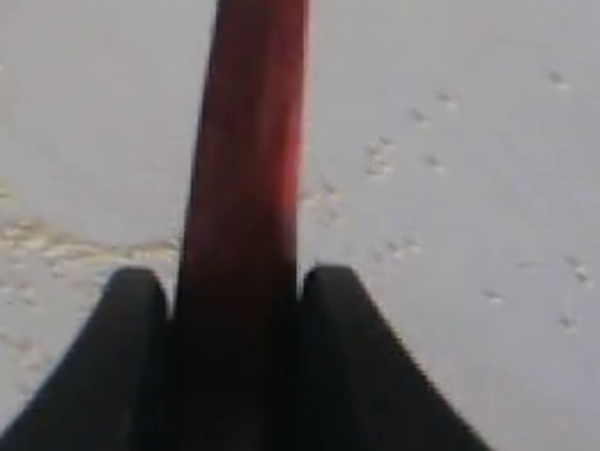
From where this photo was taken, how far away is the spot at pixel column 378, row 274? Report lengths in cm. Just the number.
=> 25.3
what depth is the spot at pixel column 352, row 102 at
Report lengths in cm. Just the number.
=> 24.0
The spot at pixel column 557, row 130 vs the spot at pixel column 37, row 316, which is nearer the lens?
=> spot at pixel column 557, row 130
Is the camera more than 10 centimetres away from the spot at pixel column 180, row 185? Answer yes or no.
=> Yes.
